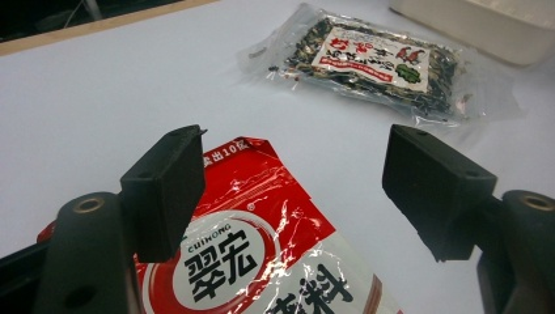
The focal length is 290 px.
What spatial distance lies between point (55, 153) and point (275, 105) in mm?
191

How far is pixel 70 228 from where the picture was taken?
0.06 metres

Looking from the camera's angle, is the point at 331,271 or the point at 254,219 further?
the point at 254,219

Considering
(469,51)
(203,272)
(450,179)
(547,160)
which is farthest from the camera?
(469,51)

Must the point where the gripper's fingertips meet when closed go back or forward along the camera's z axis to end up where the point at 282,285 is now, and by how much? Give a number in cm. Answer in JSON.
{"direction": "forward", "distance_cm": 5.9}

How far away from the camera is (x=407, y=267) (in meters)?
0.18

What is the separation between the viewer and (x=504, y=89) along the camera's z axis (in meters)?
0.27

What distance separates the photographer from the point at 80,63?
30.9 cm

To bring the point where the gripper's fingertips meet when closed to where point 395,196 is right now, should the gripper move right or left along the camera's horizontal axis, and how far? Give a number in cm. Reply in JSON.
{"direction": "right", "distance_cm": 3.8}

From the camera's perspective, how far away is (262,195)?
0.20 m

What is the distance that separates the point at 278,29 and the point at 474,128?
255 millimetres

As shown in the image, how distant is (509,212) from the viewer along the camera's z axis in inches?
2.64

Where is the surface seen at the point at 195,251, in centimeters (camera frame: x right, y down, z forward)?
(-5.1, 5.8, 17.5)

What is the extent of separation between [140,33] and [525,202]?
0.41m

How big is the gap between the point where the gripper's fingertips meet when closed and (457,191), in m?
0.06

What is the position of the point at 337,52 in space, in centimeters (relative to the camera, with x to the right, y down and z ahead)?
(6.7, -11.7, 31.8)

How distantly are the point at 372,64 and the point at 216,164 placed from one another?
203 mm

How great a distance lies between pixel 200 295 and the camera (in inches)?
6.37

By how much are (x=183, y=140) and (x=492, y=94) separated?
30.1 cm

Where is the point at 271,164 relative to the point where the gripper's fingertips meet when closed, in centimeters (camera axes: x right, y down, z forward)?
(-0.9, 1.0, 11.0)

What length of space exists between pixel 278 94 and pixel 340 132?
7.7 centimetres

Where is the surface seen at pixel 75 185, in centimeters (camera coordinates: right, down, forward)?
(-15.0, 2.1, 20.9)

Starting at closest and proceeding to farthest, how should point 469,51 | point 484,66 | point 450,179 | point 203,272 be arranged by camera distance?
point 450,179 → point 203,272 → point 484,66 → point 469,51

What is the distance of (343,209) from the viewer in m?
0.21

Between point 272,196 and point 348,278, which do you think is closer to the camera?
point 348,278

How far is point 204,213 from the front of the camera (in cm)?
19.0

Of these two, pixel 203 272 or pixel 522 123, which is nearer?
pixel 203 272
